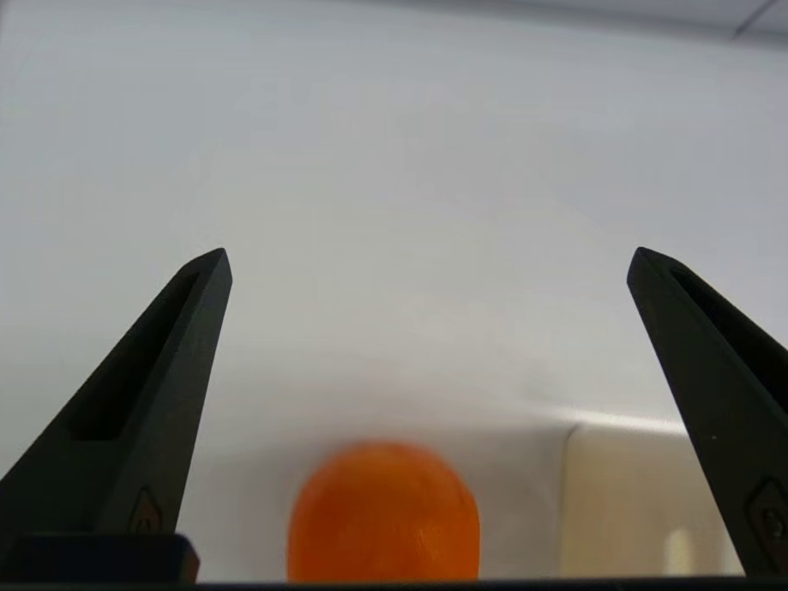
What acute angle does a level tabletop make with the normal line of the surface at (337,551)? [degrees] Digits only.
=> 53
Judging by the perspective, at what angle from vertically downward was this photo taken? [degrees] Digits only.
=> 11
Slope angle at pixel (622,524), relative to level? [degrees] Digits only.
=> 1
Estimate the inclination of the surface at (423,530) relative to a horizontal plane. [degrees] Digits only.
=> 4
